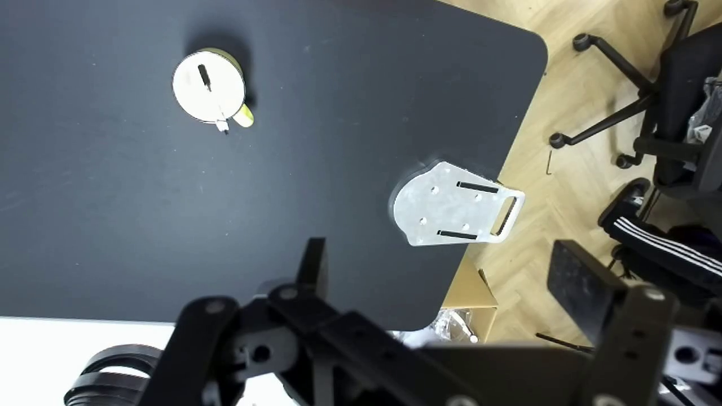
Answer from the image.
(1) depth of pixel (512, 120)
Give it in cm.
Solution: 80.2
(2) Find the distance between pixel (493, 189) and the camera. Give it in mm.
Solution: 849
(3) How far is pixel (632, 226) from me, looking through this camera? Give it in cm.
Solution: 202.2
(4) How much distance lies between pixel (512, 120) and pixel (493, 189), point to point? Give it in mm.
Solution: 142
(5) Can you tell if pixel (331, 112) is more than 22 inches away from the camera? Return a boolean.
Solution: true
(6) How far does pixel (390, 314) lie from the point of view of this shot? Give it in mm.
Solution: 969
